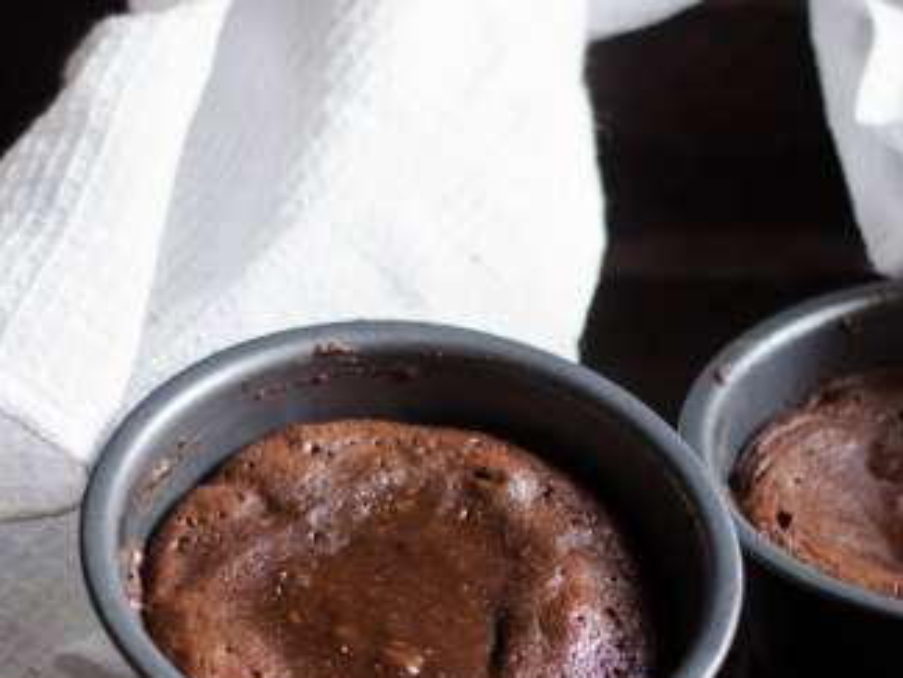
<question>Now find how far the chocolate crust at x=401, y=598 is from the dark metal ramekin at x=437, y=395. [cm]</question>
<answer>4.7 centimetres</answer>
